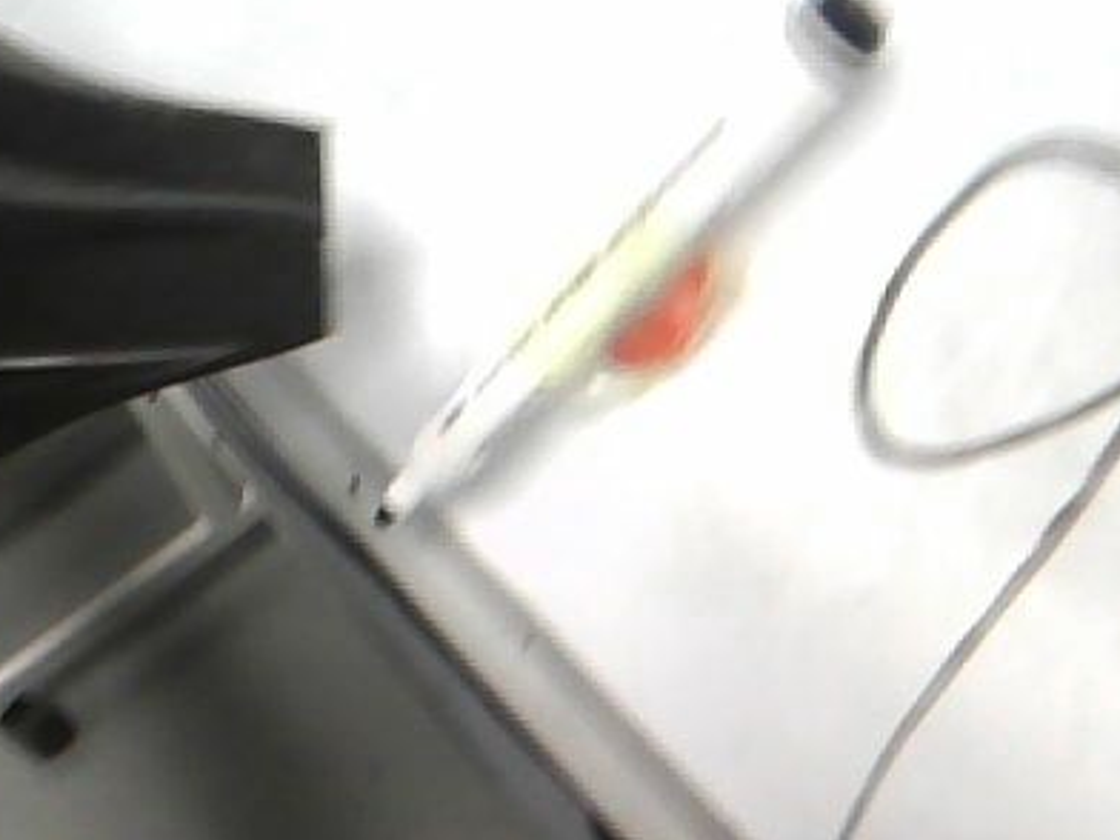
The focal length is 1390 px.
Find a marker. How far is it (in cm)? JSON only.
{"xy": [741, 158], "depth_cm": 25.3}
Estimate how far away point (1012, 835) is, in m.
0.236
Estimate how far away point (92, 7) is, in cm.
40.0
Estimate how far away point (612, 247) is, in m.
0.262
